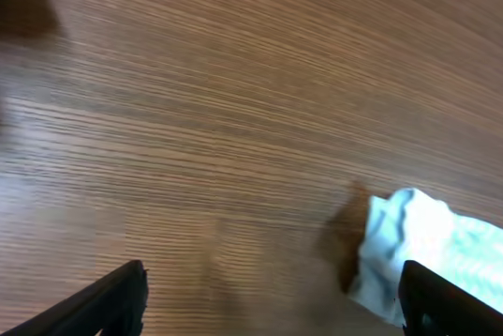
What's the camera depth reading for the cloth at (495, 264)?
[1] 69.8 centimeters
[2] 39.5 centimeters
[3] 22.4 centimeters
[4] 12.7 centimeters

3

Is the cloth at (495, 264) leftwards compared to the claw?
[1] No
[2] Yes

1

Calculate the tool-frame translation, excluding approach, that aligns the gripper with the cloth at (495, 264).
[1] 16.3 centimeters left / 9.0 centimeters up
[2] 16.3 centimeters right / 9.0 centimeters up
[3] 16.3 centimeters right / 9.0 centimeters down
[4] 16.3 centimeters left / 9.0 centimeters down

3

